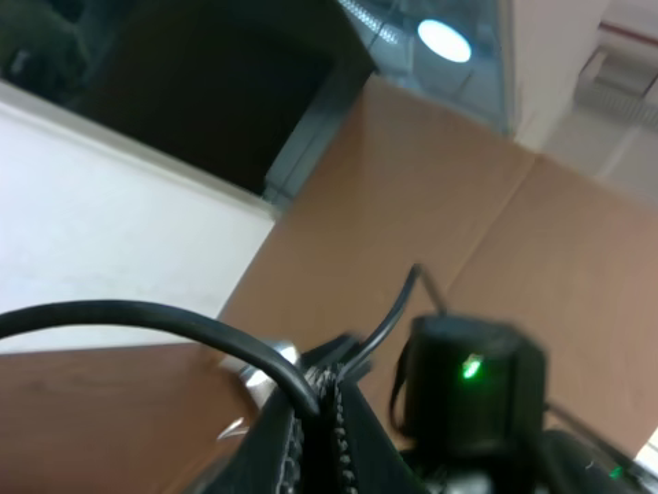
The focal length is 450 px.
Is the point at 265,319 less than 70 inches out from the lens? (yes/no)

Yes.

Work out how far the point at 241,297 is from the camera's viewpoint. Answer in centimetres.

106.2 centimetres.

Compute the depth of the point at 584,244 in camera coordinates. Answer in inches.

31.7 inches.

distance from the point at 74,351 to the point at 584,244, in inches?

37.0 inches.

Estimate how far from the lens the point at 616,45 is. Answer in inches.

100.6 inches.

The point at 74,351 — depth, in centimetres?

78.9 centimetres.

